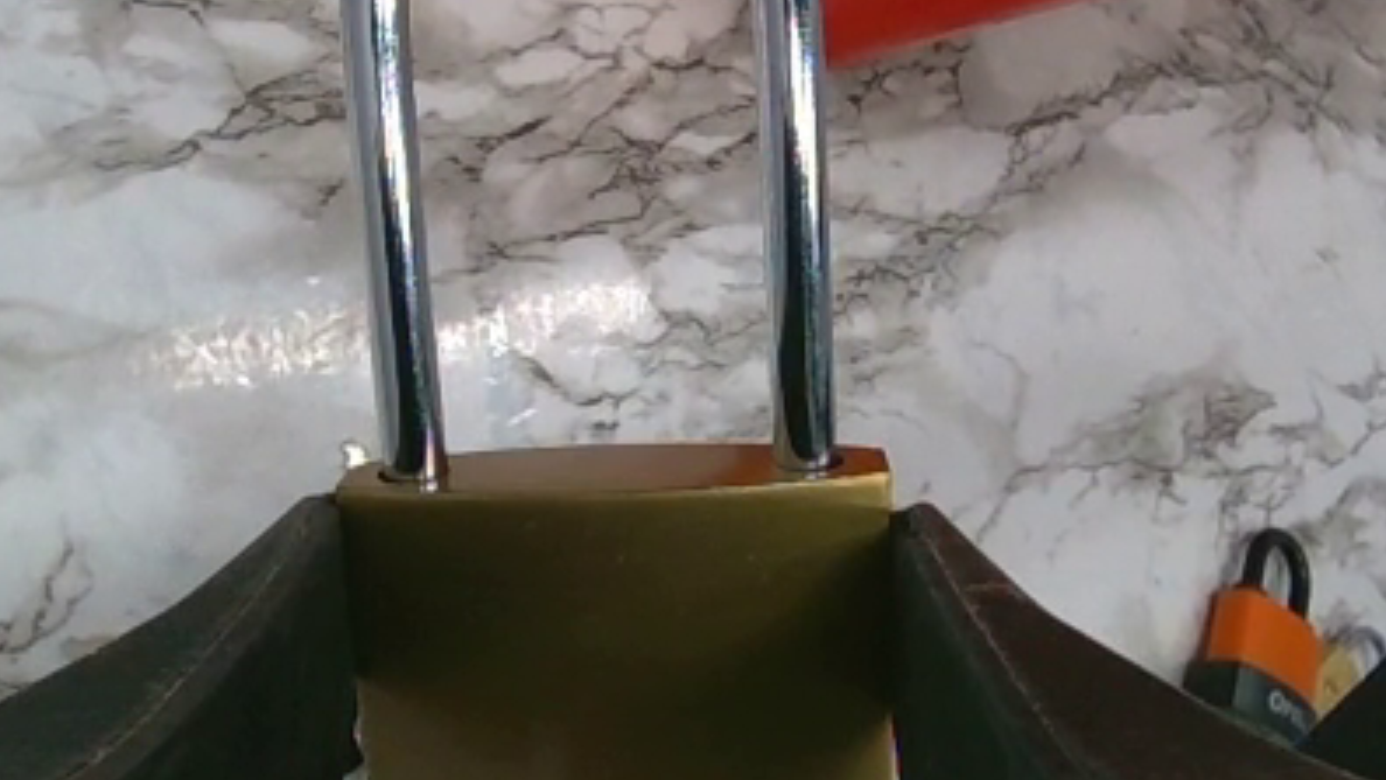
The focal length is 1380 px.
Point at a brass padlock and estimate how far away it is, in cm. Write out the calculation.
Location: (621, 645)
Opposite edges: (373, 321), (832, 315)
Apparent size = sqrt((832 - 373)**2 + (321 - 315)**2) = 459 px
Actual size ~ 4.5 cm
Depth = focal length * actual size / apparent size = 1380 * 4.5 / 459 = 13.5 cm
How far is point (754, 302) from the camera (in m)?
0.362
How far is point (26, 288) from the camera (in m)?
0.267
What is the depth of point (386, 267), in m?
0.135
